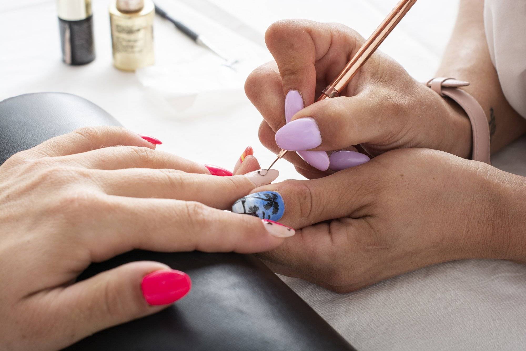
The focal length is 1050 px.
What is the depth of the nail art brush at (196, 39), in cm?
67.6
